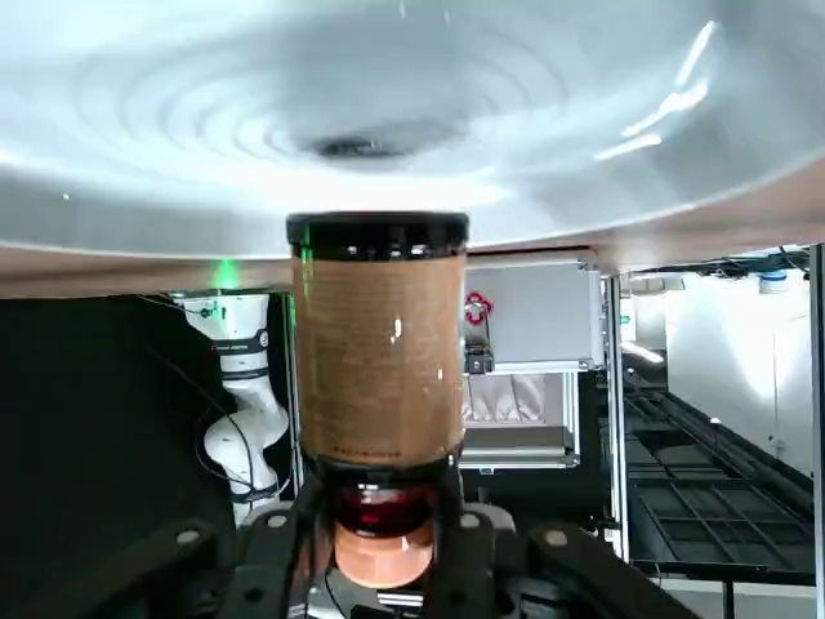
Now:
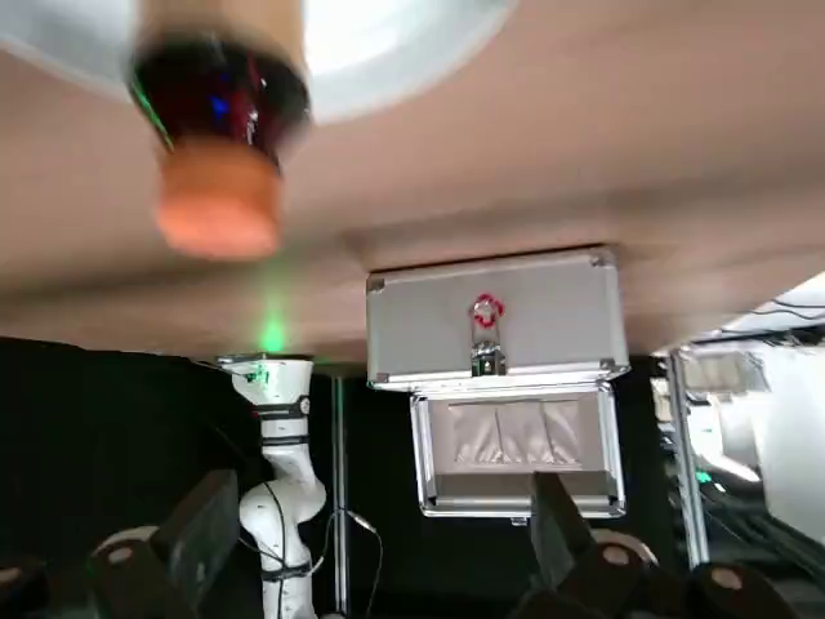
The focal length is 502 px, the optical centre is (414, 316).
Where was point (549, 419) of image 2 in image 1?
[517, 383]
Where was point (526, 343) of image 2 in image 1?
[512, 341]
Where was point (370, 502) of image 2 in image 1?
hidden
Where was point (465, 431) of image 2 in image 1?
hidden
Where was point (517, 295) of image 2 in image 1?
[504, 294]
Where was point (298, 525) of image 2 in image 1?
[263, 451]
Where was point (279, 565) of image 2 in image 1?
[248, 489]
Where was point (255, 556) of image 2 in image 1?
[225, 482]
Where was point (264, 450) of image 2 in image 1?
[225, 384]
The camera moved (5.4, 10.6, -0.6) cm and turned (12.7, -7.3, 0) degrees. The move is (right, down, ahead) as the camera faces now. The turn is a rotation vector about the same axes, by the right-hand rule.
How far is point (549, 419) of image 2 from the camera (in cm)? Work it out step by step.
Same point in image 1: (517, 383)
Lens distortion: small
Corrected for the turn = (517, 383) rotated by (-12.7, 7.3, 0) degrees = (594, 507)
Disparity in y = 507 - 419 = 88 px
Pixels from centre = 507 - 316 = 191 px
Depth = (focal length · move down - pixels from centre · move ahead) / disparity = (502 · 10.6 - 191 · (-0.6)) / 88 = (5321.2 - (-114.6)) / 88 = 5435.8 / 88 = 61.8 cm
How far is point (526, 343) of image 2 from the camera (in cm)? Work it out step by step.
Same point in image 1: (512, 341)
Lens distortion: small
Corrected for the turn = (512, 341) rotated by (-12.7, 7.3, 0) degrees = (586, 459)
Disparity in y = 459 - 343 = 116 px
Pixels from centre = 459 - 316 = 143 px
Depth = (focal length · move down - pixels from centre · move ahead) / disparity = (502 · 10.6 - 143 · (-0.6)) / 116 = (5321.2 - (-85.8)) / 116 = 5407 / 116 = 46.6 cm
